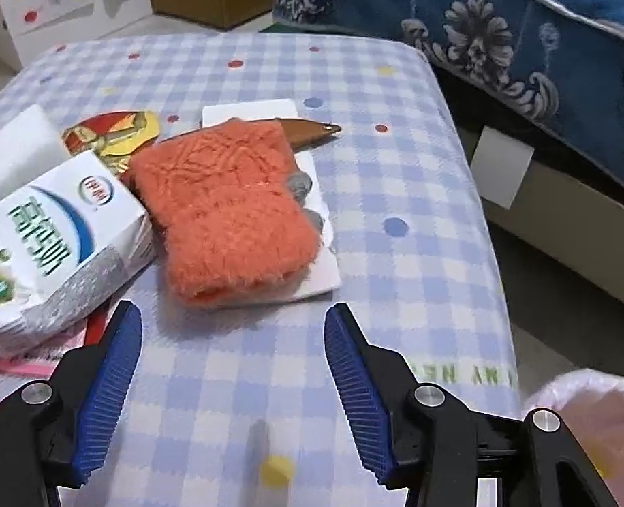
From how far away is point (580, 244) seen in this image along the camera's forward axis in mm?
546

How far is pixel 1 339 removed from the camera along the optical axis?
0.152 m

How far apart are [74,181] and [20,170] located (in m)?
0.037

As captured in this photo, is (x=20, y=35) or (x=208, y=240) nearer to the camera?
(x=208, y=240)

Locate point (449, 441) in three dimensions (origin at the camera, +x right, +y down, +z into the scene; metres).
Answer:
(0.026, 0.034, 0.068)

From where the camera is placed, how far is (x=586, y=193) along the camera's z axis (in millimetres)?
491

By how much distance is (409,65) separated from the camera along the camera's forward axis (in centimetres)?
37.7

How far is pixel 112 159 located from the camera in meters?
0.254

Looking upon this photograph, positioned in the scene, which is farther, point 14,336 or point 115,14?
point 115,14

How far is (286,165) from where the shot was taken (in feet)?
0.743

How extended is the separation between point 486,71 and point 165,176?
430 mm

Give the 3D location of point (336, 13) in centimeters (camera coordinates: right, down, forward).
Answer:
(4.7, -33.4, 52.4)

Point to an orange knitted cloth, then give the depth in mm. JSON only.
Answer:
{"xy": [227, 210], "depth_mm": 193}

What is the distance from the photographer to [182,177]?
7.92 inches

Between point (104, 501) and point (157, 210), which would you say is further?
point (157, 210)

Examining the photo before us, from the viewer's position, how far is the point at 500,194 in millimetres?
558

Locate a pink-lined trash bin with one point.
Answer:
(616,455)

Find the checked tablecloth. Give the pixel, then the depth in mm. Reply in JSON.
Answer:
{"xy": [398, 326], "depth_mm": 204}

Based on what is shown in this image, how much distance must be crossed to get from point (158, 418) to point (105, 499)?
0.045 metres

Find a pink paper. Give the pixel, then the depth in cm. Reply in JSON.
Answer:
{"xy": [3, 353], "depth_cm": 16.1}

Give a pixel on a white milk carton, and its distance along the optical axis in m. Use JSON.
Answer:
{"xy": [43, 251], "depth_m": 0.171}

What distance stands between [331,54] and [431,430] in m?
0.373
